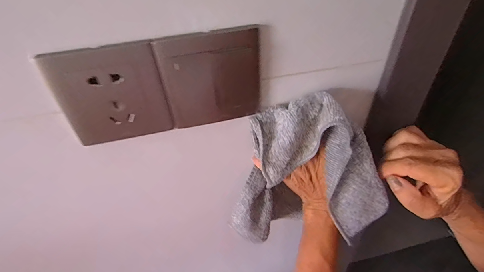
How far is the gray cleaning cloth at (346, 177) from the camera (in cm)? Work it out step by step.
Edges: (236, 204), (389, 204)
Real span ≈ 16.7 cm
Span in pixels = 389 - 236 = 153 px
Focal length ≈ 260 px
Distance = focal length * real span / span in pixels = 260 * 16.7 / 153 = 28.4 cm
